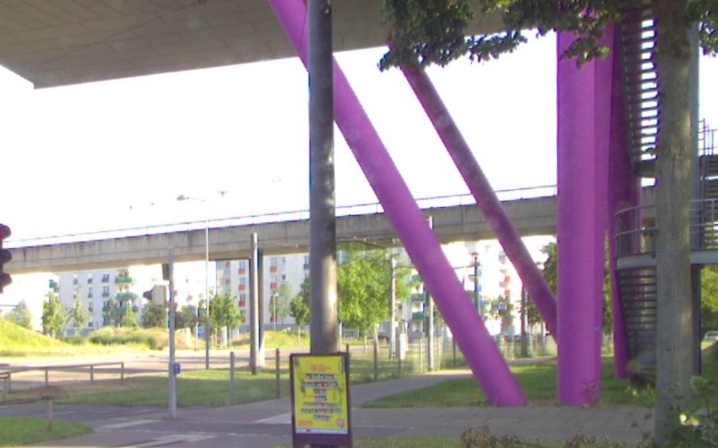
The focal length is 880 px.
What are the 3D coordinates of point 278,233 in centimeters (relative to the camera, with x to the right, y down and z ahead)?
(-410, 43, 4473)

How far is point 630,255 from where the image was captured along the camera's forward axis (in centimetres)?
2592

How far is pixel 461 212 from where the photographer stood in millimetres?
41888

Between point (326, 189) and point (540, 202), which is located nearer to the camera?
point (326, 189)

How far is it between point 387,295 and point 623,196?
116ft

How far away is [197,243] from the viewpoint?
1821 inches

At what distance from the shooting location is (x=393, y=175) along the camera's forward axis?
20607 millimetres

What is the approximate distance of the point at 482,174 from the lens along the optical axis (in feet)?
109

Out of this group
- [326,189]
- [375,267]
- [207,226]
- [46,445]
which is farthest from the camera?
[375,267]

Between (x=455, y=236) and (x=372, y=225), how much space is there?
378 centimetres

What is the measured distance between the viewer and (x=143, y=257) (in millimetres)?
47358

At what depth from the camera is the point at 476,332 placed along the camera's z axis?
1954 cm

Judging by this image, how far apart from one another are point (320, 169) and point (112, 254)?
40115 mm

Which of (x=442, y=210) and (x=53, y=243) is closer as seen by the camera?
(x=442, y=210)

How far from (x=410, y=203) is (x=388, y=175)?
2.59ft

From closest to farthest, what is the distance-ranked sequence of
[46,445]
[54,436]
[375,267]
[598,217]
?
[46,445] → [54,436] → [598,217] → [375,267]

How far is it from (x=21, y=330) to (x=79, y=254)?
26246 mm

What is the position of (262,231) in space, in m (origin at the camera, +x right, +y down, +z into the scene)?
(-4.92, 0.31, 45.10)

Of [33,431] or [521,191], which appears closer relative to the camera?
[33,431]

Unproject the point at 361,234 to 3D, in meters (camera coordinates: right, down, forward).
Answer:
(0.00, 0.50, 43.09)

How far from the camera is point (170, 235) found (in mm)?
46823

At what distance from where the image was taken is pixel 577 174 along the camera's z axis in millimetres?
19227

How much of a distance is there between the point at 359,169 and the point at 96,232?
31608mm
